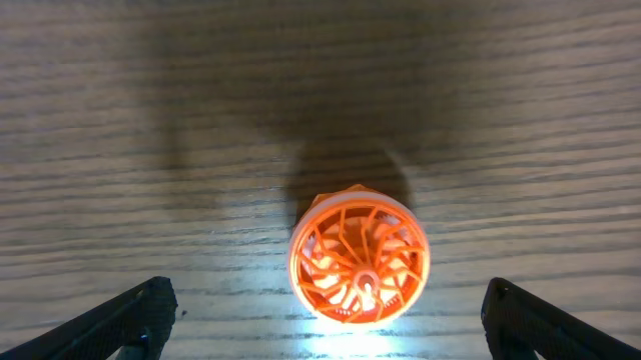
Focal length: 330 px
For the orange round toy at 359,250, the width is 5 cm.
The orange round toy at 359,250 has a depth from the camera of 12 cm.
